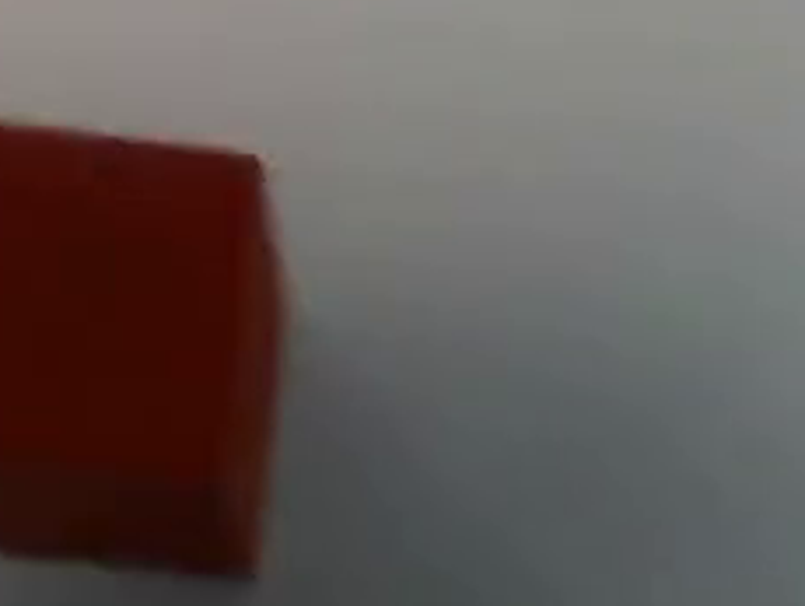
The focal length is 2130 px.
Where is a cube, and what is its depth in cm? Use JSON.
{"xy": [71, 362], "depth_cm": 29.0}
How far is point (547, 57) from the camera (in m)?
0.379
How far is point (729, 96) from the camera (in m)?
0.380
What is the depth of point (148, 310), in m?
0.295
